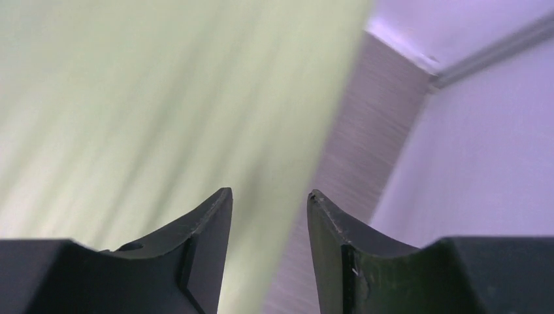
The lateral move that lines the hand up with the blurred green shell @ (150,111) is 0.098m left.
Projected onto the approach axis, the distance from the fingertips to the blurred green shell @ (150,111) comes to 0.099m.
